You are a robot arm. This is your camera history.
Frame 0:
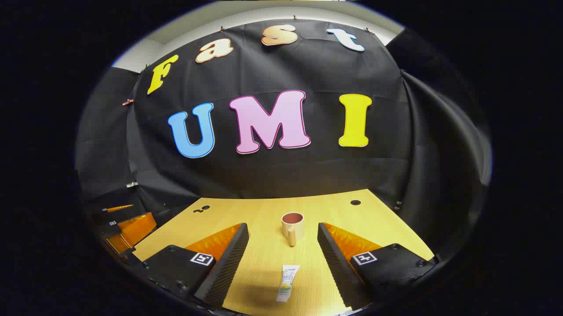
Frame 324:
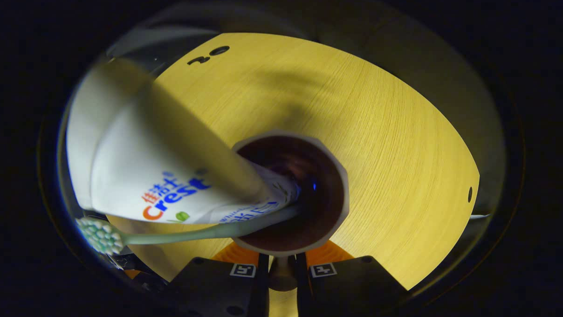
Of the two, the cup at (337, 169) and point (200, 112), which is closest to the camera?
The cup at (337, 169).
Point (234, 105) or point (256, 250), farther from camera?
Point (234, 105).
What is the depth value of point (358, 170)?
17.8 cm.
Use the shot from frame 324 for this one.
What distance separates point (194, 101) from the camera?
21.4 cm.
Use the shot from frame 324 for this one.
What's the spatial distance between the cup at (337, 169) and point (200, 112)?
22.6 cm.
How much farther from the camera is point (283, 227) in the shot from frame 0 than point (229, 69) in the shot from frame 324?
20.7 cm.
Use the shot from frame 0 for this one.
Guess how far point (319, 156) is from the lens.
67.7 cm.
